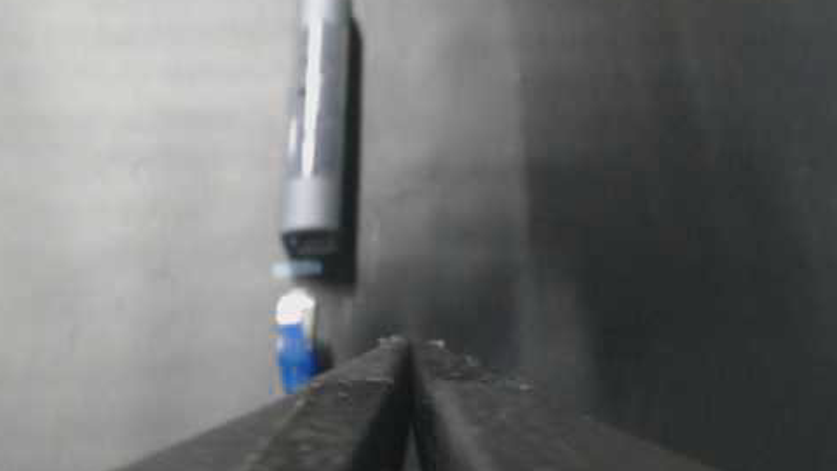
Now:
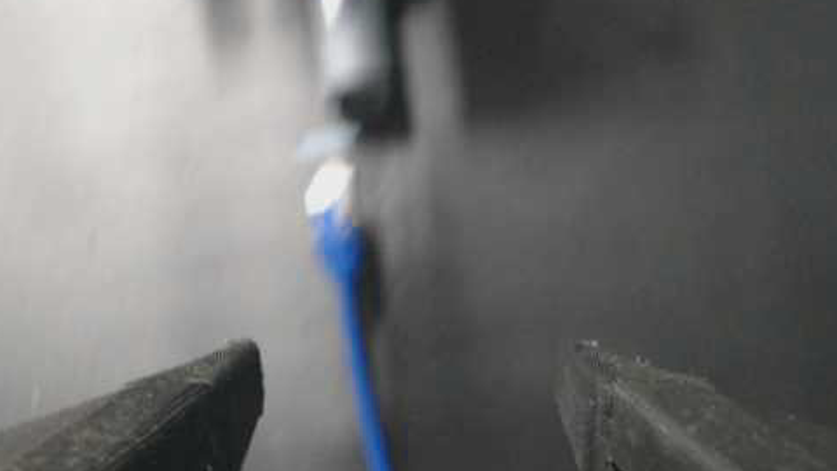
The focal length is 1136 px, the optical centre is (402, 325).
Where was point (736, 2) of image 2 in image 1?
[658, 191]
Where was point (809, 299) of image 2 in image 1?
[701, 447]
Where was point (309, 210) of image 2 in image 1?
[280, 320]
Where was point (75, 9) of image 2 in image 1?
[81, 126]
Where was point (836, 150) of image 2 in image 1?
[732, 324]
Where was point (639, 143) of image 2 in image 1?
[566, 299]
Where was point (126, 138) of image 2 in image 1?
[113, 244]
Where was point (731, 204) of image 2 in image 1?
[641, 360]
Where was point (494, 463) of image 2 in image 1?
out of view
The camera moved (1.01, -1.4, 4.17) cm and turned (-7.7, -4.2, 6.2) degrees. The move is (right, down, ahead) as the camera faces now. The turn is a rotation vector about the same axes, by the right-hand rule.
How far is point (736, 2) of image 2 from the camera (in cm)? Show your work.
Same point in image 1: (658, 191)
Lens distortion: small
Without the rotation = (658, 191) rotated by (7.7, 4.2, -6.2) degrees = (730, -4)
Shift in x = 730 - 736 = -6 px, too small to triangulate
Estimated depth ≈ 34.8 cm
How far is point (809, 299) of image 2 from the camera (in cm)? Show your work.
Same point in image 1: (701, 447)
Lens distortion: small
Without the rotation = (701, 447) rotated by (7.7, 4.2, -6.2) degrees = (794, 257)
Shift in y = 257 - 299 = -42 px
Pixels from centre = 257 - 325 = -68 px
Depth = (focal length * move down - pixels from centre * move ahead) / shift = (1136 * (-1.4) - (-68) * 4.17) / (-42) = (-1590.4 - (-283.56)) / (-42) = -1306.84 / (-42) = 31.1 cm
